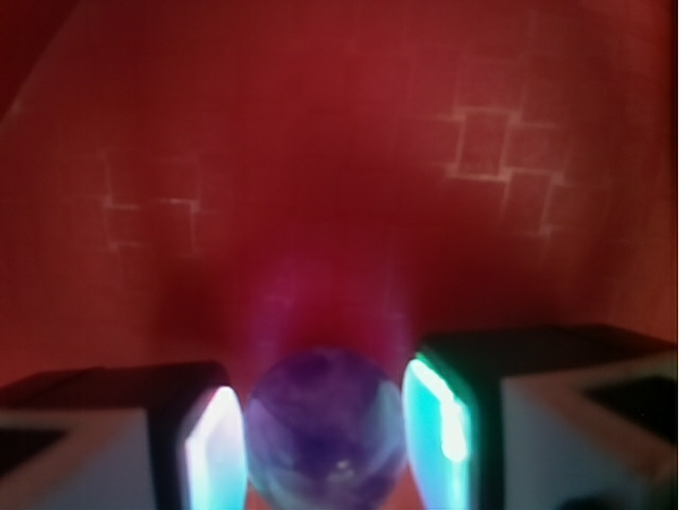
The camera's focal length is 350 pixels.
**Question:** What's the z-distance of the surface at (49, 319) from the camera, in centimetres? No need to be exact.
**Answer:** Maybe 7 centimetres.

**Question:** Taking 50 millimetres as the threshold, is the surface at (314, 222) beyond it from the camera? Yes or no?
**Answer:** yes

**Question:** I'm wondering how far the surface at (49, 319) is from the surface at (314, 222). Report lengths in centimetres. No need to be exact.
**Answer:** Roughly 6 centimetres in a straight line.

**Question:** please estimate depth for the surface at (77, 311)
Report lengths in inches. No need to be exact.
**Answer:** Approximately 3 inches.

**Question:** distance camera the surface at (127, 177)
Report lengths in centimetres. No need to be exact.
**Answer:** The surface at (127, 177) sits about 6 centimetres away.

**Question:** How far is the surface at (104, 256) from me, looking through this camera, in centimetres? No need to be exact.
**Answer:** Around 7 centimetres.

